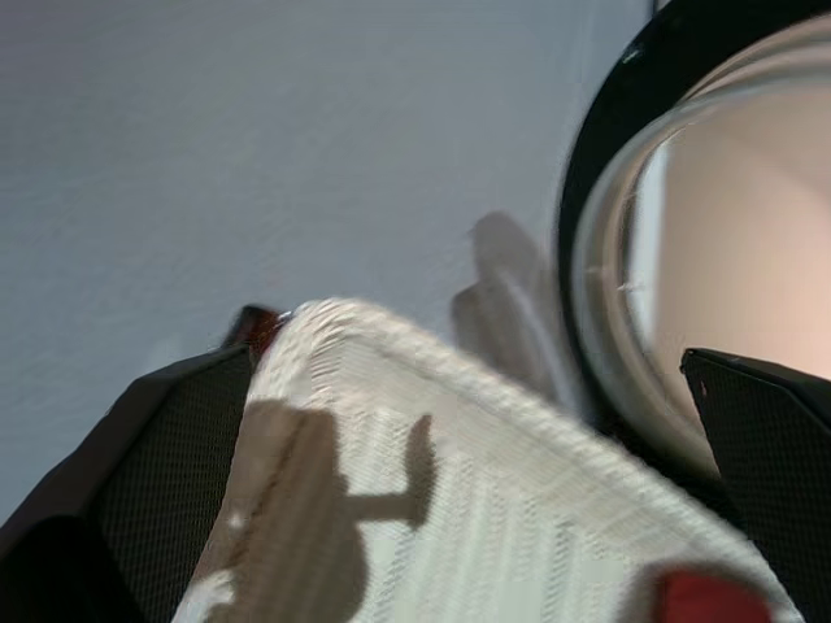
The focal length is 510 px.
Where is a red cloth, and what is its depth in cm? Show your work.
Pixel: (691, 597)
Edges: (660, 596), (758, 596)
Size in pixels = 758 − 660 = 98 px
Actual size ≈ 6.0 cm
Distance = focal length × actual size ÷ size in pixels = 510 × 6.0 ÷ 98 = 31.2 cm
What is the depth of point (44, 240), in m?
0.61
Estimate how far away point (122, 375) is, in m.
0.58
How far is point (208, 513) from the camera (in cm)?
9.0
